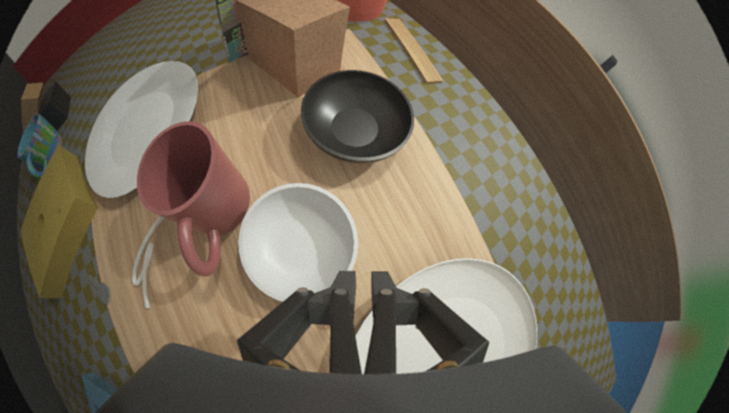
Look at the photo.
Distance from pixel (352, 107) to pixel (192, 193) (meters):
0.183
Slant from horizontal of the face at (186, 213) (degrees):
88
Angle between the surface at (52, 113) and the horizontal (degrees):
90
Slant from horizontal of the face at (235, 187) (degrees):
90
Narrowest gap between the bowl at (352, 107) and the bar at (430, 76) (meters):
0.072
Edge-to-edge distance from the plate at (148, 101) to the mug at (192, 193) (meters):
0.036
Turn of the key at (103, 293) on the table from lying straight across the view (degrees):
20
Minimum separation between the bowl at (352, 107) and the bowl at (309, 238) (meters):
0.029
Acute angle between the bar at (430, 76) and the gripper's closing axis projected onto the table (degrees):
71
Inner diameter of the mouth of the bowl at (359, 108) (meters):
0.100
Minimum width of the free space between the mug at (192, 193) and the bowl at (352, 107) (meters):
0.066
